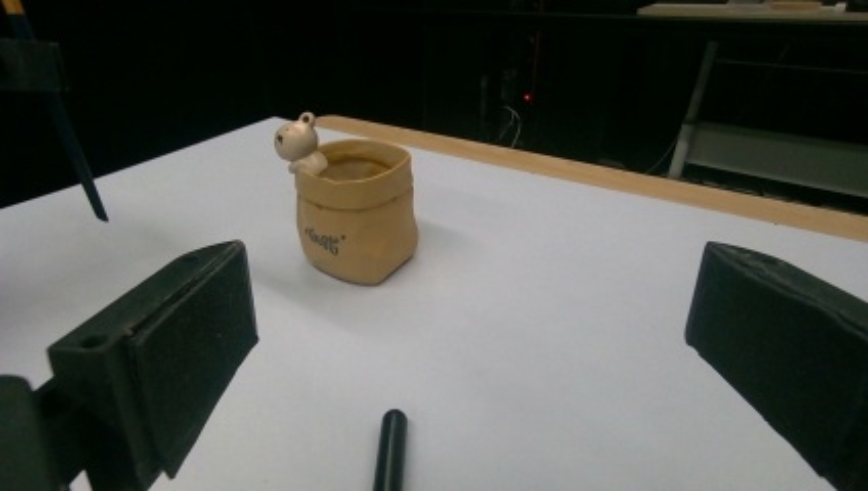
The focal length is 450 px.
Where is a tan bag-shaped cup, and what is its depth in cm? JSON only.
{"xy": [353, 219], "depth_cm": 27.0}
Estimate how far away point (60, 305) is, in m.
0.29
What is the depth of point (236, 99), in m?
1.28
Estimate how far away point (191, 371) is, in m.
0.07
